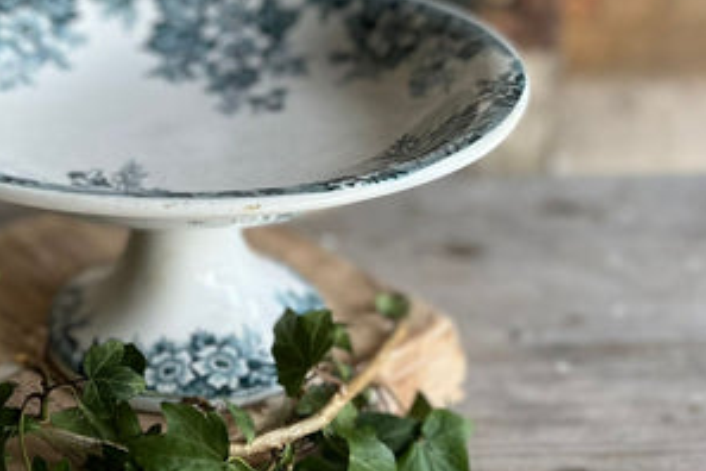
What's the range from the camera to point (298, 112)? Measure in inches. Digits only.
27.7

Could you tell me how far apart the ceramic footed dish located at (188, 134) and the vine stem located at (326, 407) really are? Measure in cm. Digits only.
10.9

